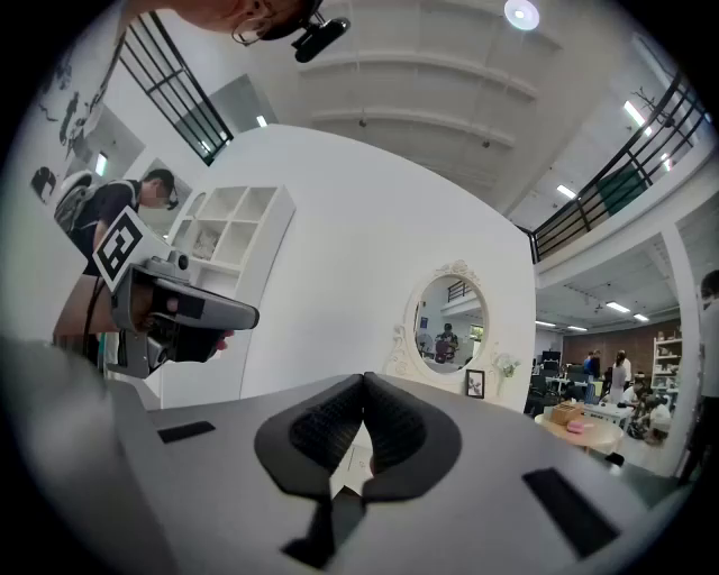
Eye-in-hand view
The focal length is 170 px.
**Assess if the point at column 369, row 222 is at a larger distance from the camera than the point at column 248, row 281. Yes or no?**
Yes.

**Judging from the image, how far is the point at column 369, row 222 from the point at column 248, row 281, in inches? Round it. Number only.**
36

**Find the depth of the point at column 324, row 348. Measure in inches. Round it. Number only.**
39

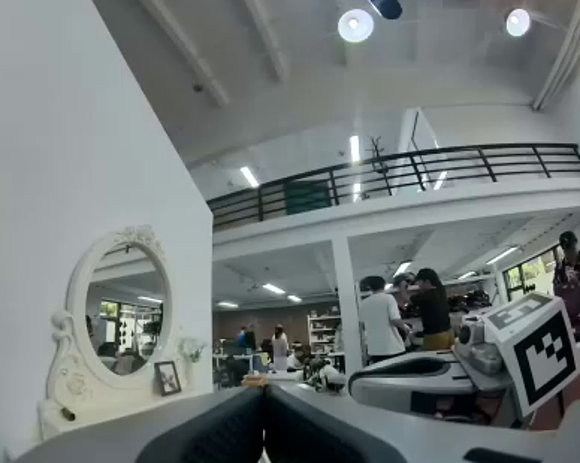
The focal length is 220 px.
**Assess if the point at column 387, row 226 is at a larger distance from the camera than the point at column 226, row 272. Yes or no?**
No.

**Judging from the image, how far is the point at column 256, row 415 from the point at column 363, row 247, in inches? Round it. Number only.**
155

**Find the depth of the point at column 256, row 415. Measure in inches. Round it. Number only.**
3

